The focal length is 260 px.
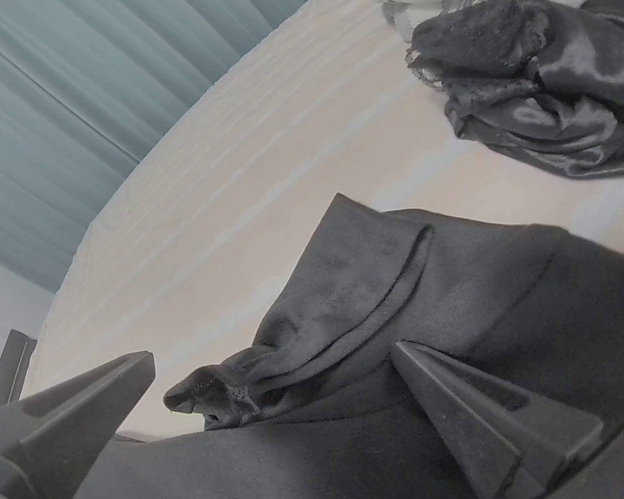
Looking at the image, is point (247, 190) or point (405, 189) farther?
point (247, 190)

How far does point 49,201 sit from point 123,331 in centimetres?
171.2

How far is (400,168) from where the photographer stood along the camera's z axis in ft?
0.460

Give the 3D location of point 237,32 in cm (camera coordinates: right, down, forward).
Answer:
(-30.8, -100.0, 92.7)

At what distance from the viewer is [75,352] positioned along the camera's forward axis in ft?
1.008

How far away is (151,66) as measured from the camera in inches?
34.99

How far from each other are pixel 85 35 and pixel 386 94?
1441 mm

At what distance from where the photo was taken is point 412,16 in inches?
6.09

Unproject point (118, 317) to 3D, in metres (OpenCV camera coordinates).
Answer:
(-0.234, 0.090, 0.263)

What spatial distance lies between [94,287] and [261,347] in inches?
20.05

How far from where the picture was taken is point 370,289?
9.6cm

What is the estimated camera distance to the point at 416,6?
0.140m

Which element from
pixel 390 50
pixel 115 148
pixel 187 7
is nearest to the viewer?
pixel 390 50

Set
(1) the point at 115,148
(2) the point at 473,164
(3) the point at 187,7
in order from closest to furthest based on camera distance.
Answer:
1. (2) the point at 473,164
2. (3) the point at 187,7
3. (1) the point at 115,148

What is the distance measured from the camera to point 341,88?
224 millimetres

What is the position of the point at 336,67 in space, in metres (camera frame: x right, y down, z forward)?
(0.035, -0.202, 0.255)

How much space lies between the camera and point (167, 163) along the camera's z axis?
52.4 cm

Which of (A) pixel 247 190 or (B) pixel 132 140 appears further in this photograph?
(B) pixel 132 140

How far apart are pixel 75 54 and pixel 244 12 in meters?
0.842

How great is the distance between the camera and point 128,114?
1.000 metres

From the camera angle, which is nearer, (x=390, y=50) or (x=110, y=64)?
(x=390, y=50)

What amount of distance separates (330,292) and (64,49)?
1.572 m

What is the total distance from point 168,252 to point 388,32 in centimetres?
35.1
